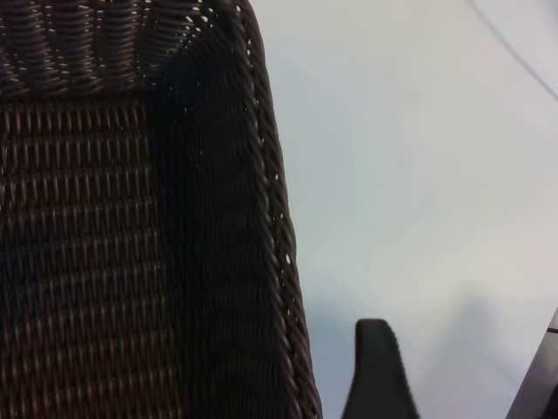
Prompt: What's the 3D distance the spot at pixel column 344, row 209 to the spot at pixel column 403, row 98?
(A) 16 cm (B) 10 cm
Response: B

Prompt: Between the spot at pixel column 519, row 314 and the spot at pixel column 431, row 176, what's the distance?
(A) 14 cm (B) 20 cm
Response: A

Prompt: Compute the depth of the spot at pixel column 431, row 176 in camera coordinates.
(A) 18 cm (B) 64 cm (C) 34 cm
Response: C

Prompt: The spot at pixel column 344, row 209 is how far from the camera?
(A) 4 cm (B) 31 cm (C) 7 cm (D) 15 cm
Response: B

Prompt: depth from camera for the spot at pixel column 417, row 202
(A) 57 cm (B) 33 cm
Response: B

